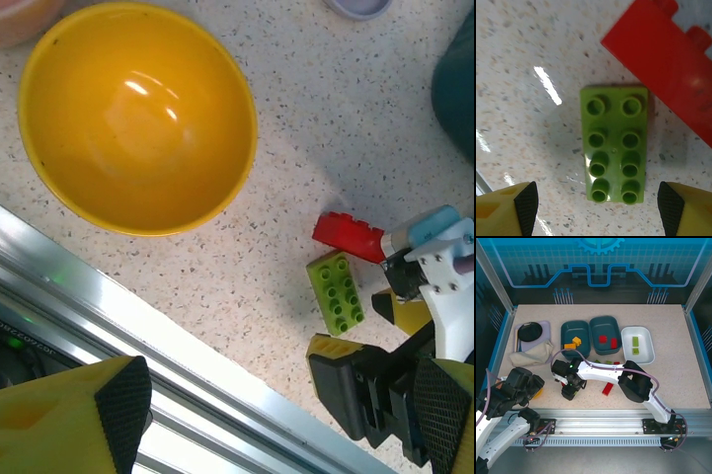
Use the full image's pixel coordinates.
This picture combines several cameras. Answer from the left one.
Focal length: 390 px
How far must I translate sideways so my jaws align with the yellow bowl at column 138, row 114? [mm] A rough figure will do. 88 to the left
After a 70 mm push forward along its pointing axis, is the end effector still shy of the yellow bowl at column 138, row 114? Yep
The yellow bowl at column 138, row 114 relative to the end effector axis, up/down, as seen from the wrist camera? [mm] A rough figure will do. 34 up
